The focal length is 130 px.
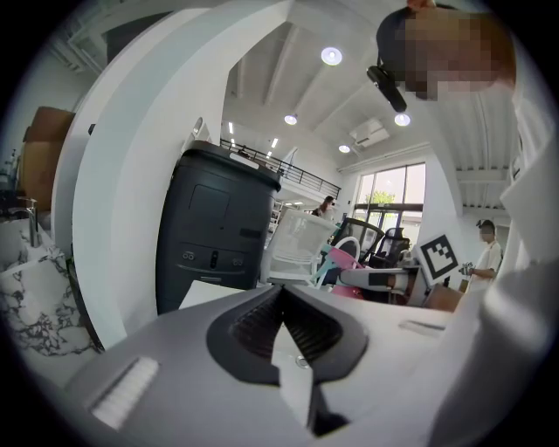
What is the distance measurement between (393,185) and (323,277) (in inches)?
238.99

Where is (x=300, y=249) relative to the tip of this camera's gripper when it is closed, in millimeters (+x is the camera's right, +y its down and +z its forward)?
(133, 142, 846)

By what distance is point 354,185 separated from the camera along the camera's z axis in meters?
5.894

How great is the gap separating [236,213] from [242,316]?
56.0 centimetres

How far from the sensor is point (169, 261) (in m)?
0.452

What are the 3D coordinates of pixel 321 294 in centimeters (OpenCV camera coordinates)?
(2.8, 5.0, 8.3)

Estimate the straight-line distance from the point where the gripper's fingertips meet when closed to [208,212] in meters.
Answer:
0.522

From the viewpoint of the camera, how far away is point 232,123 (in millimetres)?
4536

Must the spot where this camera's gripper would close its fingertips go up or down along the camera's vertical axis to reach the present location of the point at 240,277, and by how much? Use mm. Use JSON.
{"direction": "down", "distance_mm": 229}

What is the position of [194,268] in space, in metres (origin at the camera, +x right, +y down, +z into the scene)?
(-0.390, 0.203, 0.506)

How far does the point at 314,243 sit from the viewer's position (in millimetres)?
968

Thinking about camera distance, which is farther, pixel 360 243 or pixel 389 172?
pixel 389 172

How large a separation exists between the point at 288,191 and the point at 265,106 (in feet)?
12.514

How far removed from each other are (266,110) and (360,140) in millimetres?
3947

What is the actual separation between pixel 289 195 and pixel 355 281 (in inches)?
236.03

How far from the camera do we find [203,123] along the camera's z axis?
144.4 cm

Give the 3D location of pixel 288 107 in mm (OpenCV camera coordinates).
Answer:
(282, -4792, 4419)

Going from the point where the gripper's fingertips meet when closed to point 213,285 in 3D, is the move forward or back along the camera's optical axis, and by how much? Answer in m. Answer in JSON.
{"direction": "forward", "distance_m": 0.318}

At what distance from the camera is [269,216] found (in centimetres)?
71.2

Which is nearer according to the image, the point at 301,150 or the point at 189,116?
the point at 189,116

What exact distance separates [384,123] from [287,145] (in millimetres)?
4061

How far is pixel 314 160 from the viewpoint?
5.989 metres

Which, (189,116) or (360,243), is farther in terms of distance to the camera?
(360,243)

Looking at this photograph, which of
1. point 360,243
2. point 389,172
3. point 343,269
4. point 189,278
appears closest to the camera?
point 343,269

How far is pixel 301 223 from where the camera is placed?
2.753 feet

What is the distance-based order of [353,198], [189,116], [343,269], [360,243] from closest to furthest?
[343,269] < [189,116] < [360,243] < [353,198]

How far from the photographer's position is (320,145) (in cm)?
579.1
